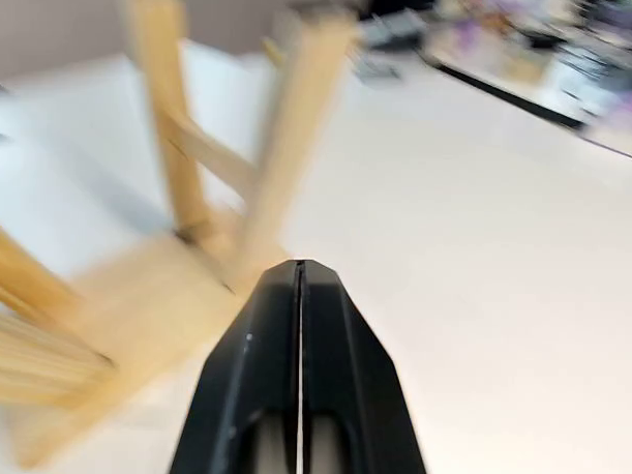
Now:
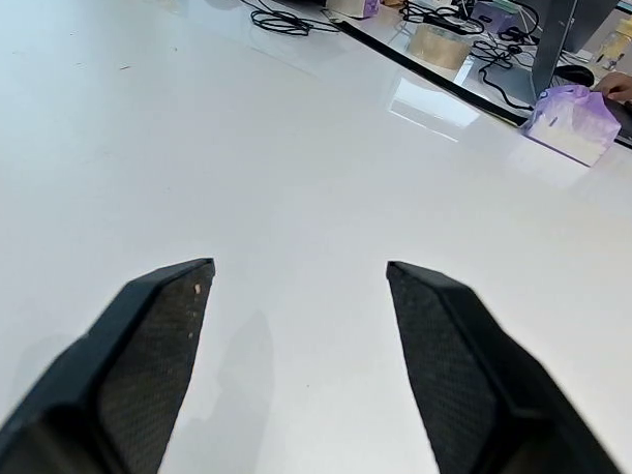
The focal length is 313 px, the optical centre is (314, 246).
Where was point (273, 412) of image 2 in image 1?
[326, 246]
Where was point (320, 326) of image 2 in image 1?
[353, 220]
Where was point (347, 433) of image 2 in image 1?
[358, 257]
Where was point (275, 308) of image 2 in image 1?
[332, 211]
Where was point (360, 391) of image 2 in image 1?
[368, 245]
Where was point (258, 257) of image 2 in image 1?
[326, 189]
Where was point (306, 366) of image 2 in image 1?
[344, 233]
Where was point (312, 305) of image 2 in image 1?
[351, 211]
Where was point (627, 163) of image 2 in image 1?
out of view
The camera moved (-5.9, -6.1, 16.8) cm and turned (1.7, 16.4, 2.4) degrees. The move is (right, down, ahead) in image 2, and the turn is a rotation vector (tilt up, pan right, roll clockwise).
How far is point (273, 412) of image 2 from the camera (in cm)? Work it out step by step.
Match in image 1: (326, 246)
Lens distortion: small
Without the rotation = (326, 246) rotated by (-1.7, -16.4, -2.4) degrees = (235, 257)
Disparity in y = 257 - 412 = -155 px
Pixels from centre = 257 - 246 = 11 px
Depth = (focal length · move down - pixels from centre · move ahead) / disparity = (313 · (-6.1) - 11 · 16.8) / (-155) = (-1909.3 - 184.8) / (-155) = -2094.1 / (-155) = 13.5 cm
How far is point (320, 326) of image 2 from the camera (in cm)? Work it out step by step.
Match in image 1: (353, 220)
Lens distortion: small
Without the rotation = (353, 220) rotated by (-1.7, -16.4, -2.4) degrees = (262, 230)
Disparity in y = 230 - 326 = -96 px
Pixels from centre = 230 - 246 = -16 px
Depth = (focal length · move down - pixels from centre · move ahead) / disparity = (313 · (-6.1) - (-16) · 16.8) / (-96) = (-1909.3 - (-268.8)) / (-96) = -1640.5 / (-96) = 17.1 cm
